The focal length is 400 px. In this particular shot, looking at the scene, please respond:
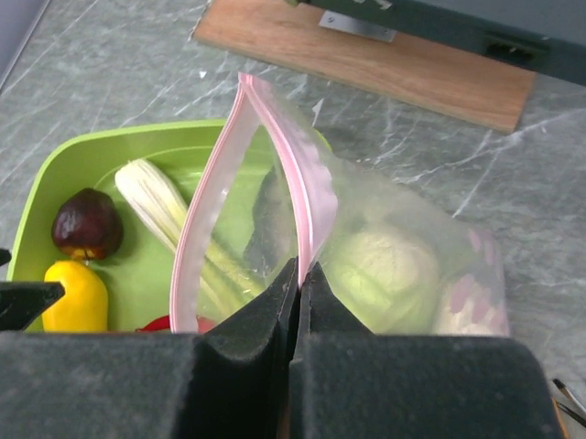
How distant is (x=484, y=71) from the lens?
0.44 meters

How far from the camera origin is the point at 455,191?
1.397 feet

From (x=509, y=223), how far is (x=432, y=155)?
111 mm

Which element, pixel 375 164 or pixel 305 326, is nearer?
pixel 305 326

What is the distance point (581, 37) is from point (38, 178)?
518mm

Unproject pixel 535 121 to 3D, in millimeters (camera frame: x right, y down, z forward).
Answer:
(271, -110, 424)

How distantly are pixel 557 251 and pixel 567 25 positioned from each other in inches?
11.09

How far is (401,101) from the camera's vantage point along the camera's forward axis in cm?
47.0

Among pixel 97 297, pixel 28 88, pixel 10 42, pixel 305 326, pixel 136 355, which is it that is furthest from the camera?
pixel 10 42

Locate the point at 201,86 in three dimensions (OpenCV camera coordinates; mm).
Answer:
(-124, -182, 550)

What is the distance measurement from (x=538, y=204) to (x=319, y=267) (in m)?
0.37

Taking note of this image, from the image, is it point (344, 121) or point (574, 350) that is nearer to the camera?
point (574, 350)

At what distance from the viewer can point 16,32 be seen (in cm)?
70.4

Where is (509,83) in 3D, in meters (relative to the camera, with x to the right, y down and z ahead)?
(0.245, -0.154, 0.431)

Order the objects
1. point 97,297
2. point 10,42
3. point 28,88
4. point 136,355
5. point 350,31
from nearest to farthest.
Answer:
point 136,355
point 97,297
point 350,31
point 28,88
point 10,42

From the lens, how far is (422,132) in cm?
45.4

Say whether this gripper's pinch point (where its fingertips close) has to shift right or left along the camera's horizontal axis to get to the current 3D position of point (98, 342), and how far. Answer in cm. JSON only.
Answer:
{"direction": "left", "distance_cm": 2.0}

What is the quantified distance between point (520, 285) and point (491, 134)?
0.17m

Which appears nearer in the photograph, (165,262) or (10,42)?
(165,262)

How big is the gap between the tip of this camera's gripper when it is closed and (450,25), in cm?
15.3

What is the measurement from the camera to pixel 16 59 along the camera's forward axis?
0.67 meters

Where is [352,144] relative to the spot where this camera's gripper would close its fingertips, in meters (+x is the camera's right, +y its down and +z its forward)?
(0.067, -0.108, 0.322)

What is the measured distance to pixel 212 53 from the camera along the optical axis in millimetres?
561

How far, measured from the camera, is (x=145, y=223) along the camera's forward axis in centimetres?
47.6

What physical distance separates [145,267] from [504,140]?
44.5cm

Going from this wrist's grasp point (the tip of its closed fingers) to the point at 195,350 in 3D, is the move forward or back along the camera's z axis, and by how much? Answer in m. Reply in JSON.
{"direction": "back", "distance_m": 0.115}

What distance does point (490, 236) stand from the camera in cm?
40.1
